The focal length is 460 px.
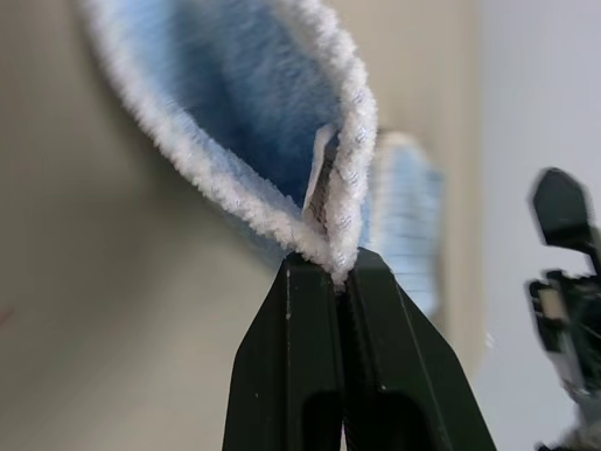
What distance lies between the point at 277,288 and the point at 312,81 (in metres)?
0.05

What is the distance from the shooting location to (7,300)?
3.96 inches

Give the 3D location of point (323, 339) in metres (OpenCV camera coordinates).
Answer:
(0.003, 0.016, 0.065)

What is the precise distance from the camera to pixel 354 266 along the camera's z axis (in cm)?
7.8

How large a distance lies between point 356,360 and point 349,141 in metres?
0.04

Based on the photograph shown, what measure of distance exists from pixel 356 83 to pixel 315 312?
4.2cm

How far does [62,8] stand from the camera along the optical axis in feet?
0.36

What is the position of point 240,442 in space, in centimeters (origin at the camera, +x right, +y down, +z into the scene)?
(-0.7, 2.7, 5.7)

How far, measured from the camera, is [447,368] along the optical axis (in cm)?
6.4

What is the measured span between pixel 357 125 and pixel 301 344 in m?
0.04

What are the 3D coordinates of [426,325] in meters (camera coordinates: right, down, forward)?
(0.019, 0.015, 0.070)

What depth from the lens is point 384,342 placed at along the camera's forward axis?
6.5cm

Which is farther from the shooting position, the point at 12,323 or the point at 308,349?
the point at 12,323

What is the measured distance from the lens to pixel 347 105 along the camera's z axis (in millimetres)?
84

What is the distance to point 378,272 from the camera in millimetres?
77

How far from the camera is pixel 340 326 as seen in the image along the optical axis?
0.244ft

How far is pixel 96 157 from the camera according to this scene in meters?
0.12

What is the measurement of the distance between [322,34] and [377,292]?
0.159ft
